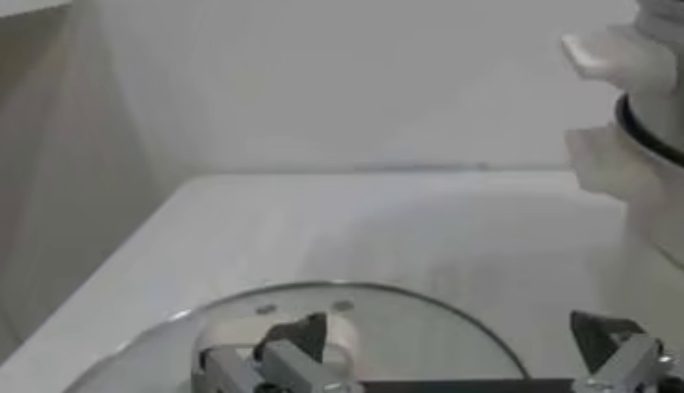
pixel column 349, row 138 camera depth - 675 millimetres.
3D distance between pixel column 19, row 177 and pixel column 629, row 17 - 701 millimetres.
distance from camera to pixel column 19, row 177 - 757 millimetres.
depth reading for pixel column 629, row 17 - 572 millimetres.
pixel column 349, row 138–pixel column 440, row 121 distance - 102 millimetres.
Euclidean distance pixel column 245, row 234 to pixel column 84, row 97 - 277 millimetres.
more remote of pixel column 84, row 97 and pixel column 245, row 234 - Pixel column 84, row 97.
